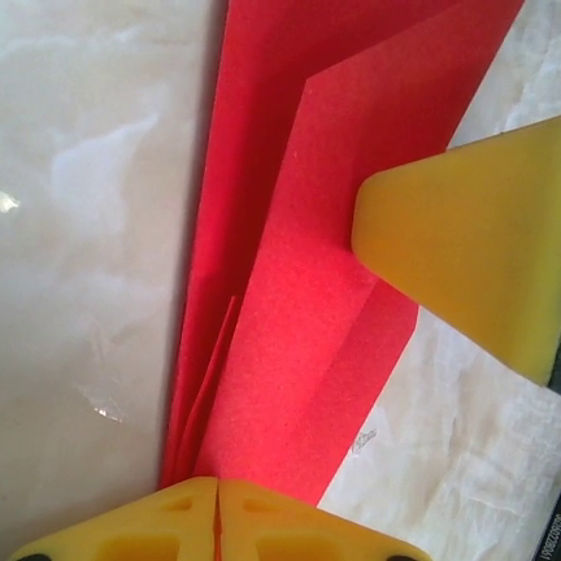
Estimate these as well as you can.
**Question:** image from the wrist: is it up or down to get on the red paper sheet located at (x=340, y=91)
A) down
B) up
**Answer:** B

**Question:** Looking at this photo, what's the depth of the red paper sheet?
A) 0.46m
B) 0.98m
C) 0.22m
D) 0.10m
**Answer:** D

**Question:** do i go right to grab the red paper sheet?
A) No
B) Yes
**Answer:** B

